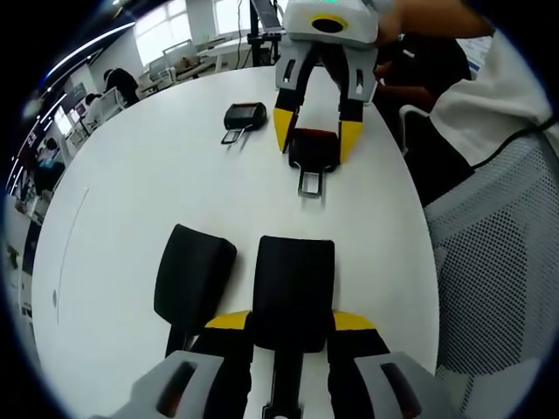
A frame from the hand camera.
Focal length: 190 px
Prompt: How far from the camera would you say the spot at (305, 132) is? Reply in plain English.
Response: 6.9 in or so.

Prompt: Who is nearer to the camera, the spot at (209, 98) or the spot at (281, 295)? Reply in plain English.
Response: The spot at (281, 295) is closer to the camera.

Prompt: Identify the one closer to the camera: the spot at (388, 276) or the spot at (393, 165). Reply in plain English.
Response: The spot at (388, 276), I think.

